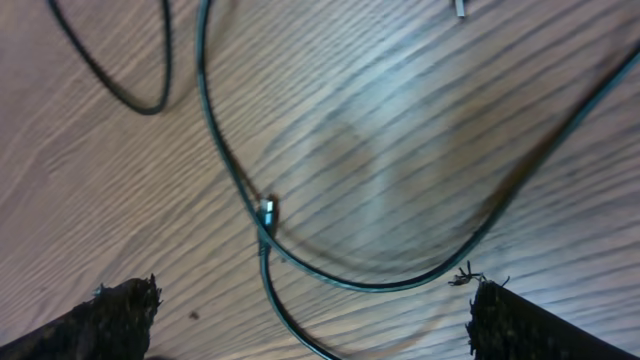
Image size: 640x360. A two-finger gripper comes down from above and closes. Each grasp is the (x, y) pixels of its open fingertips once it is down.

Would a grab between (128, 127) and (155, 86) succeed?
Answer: No

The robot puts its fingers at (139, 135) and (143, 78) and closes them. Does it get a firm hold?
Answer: Yes

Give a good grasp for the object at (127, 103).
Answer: [[134, 123], [136, 87]]

